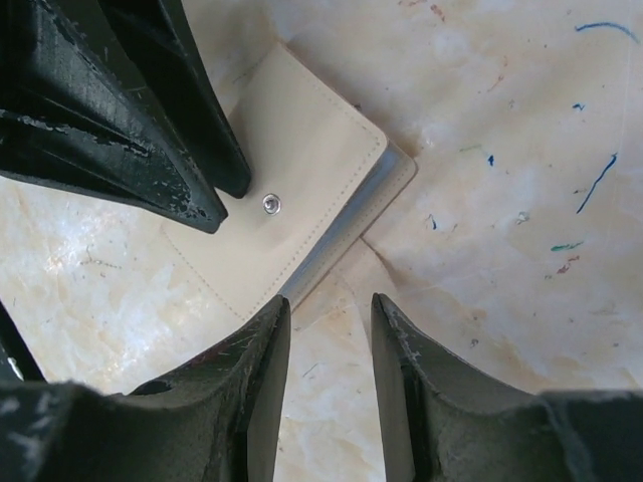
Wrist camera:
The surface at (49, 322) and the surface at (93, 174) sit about 17.6 centimeters from each other.
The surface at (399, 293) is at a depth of 19.2 centimeters.
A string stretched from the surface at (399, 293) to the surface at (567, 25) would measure 12.2 centimeters.
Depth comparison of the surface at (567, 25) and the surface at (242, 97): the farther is the surface at (242, 97).
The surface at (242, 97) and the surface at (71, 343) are 19.8 centimeters apart.
